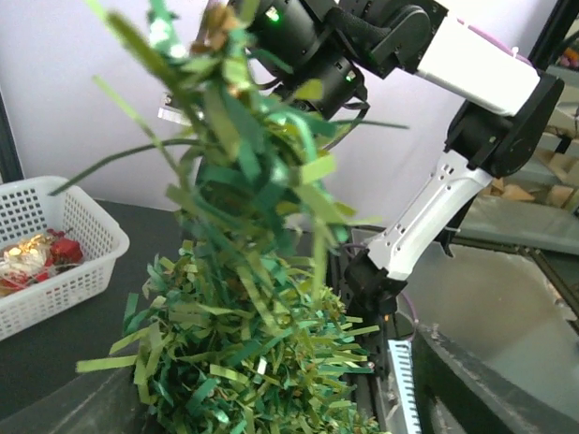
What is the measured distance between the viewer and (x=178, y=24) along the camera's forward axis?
0.659 m

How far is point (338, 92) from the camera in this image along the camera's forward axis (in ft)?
1.028

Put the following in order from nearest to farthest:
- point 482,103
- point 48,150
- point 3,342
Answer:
point 482,103, point 3,342, point 48,150

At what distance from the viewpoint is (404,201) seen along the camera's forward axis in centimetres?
87.2

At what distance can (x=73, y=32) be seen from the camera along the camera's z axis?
0.675 m

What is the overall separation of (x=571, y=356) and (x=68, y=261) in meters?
0.925

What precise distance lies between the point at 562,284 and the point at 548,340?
0.729 feet

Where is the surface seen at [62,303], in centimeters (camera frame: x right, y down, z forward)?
(-33.6, 12.8, 54.0)

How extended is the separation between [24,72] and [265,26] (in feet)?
2.274

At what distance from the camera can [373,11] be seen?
0.288 meters

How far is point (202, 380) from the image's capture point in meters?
0.088

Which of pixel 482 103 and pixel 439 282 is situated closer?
pixel 482 103

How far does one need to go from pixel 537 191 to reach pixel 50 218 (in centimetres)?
243.6

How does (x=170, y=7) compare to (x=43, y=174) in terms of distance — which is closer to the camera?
(x=170, y=7)

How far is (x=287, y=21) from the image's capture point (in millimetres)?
263

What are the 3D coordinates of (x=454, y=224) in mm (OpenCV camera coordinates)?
(399, 17, 879)

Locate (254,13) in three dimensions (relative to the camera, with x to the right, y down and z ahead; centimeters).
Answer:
(-2.4, -13.9, 25.1)

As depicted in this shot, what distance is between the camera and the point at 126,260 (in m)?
0.674

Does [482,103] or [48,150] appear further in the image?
[48,150]

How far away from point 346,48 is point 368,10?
0.033 metres

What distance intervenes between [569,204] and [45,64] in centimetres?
257.6

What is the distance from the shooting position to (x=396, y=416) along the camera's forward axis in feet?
1.699

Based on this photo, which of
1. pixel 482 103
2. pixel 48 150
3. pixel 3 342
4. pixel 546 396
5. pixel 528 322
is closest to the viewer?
pixel 482 103
